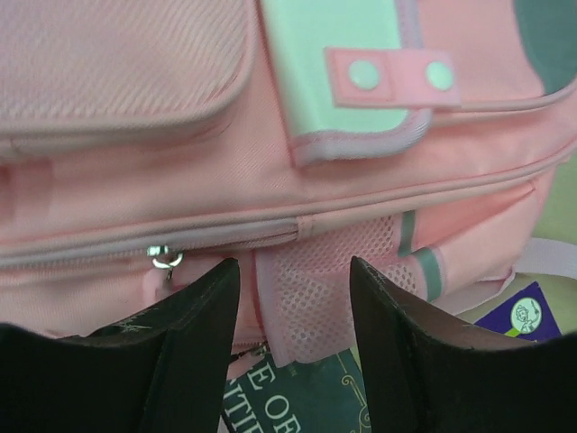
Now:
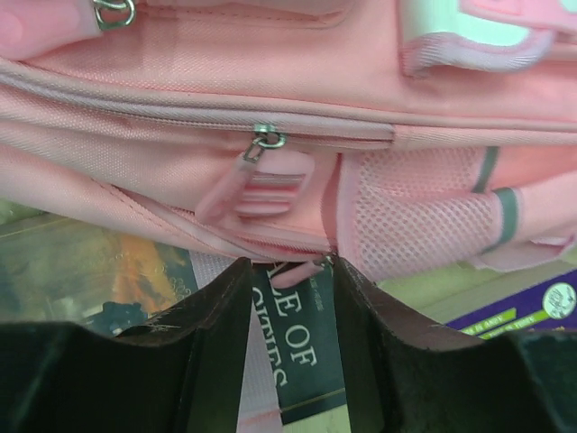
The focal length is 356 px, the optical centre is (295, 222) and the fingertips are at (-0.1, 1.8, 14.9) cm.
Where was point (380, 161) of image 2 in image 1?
[296, 247]
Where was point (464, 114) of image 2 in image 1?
[363, 190]
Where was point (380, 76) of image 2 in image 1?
[273, 176]
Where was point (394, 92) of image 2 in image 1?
[289, 186]
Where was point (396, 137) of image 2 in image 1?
[300, 228]
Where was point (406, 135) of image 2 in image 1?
[309, 224]
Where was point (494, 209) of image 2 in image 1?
[415, 273]
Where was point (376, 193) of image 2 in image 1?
[297, 277]
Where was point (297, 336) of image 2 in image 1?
[277, 406]
